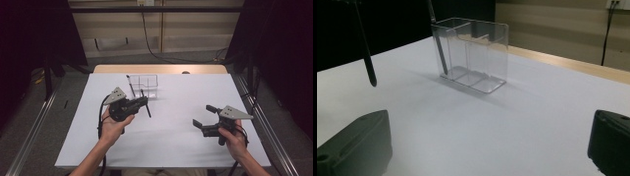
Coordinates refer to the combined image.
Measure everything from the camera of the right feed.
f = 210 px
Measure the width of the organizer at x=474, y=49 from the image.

0.126 m

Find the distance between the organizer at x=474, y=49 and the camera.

0.326 m

